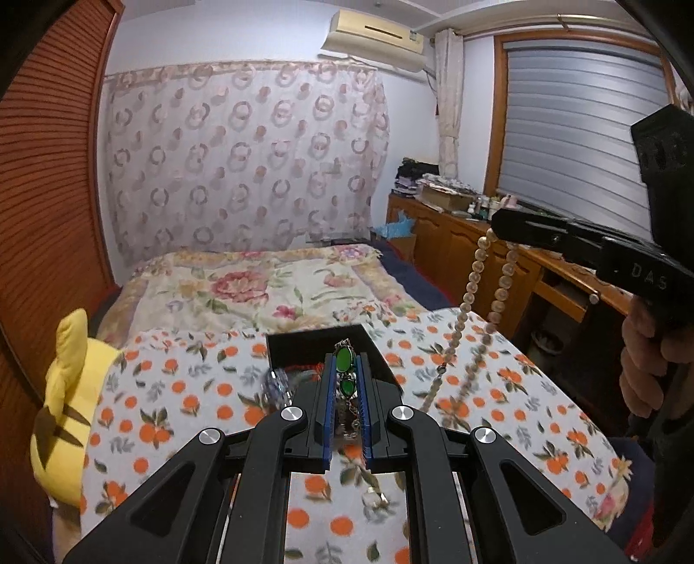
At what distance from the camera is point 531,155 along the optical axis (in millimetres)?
1388

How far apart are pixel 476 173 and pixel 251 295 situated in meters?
1.912

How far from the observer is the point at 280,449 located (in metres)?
0.064

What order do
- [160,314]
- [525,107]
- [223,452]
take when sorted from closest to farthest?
[223,452] < [160,314] < [525,107]

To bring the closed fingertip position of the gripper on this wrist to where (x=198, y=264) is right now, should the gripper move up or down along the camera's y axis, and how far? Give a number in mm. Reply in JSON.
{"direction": "up", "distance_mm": 191}

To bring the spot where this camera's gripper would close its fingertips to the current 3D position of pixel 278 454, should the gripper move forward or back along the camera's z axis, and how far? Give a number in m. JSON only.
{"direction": "back", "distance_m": 0.070}

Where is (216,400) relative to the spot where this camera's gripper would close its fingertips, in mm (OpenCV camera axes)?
(-161, 95, 153)

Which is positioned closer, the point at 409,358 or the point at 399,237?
the point at 409,358

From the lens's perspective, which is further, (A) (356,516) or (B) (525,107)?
(B) (525,107)

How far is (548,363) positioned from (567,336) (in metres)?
0.209

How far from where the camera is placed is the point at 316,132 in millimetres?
1796

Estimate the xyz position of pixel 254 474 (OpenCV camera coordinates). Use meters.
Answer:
(-0.023, 0.045, 0.053)

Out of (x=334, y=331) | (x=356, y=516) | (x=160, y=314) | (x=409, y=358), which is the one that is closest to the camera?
(x=356, y=516)

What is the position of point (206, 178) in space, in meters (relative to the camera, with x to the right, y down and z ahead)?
(-1.040, -0.863, 1.650)

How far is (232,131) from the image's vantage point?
155.5cm

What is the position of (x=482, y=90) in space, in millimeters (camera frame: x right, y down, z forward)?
(1113, -1681, 1497)

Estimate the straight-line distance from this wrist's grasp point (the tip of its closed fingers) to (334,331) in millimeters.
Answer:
220

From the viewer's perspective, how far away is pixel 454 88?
160.1 cm

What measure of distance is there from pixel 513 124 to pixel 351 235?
5.541 ft

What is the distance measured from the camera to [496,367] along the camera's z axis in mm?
381

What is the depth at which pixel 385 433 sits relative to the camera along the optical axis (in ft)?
0.247

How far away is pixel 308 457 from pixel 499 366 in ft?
1.381

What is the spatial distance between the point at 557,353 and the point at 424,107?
2289 millimetres

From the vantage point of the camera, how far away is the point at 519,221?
0.119 meters

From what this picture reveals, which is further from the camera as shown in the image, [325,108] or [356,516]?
[325,108]

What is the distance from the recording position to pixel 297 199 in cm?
201.8

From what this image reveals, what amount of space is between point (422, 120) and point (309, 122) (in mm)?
1061
